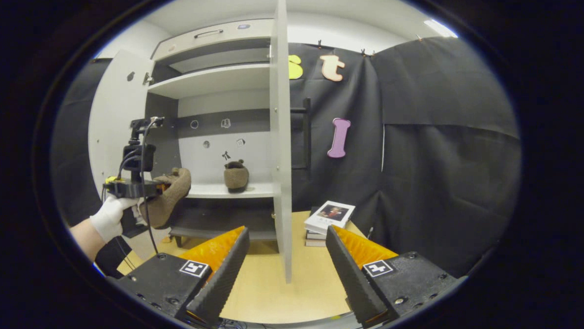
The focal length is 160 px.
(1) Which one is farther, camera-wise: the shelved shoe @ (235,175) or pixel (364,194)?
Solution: It's pixel (364,194).
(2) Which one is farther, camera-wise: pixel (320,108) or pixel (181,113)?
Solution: It's pixel (320,108).
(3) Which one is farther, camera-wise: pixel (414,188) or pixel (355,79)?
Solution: It's pixel (355,79).
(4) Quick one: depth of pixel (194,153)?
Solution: 0.669 m or so.
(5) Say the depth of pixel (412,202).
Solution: Around 0.755 m.
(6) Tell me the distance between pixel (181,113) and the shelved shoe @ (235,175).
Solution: Estimated: 0.519 m.
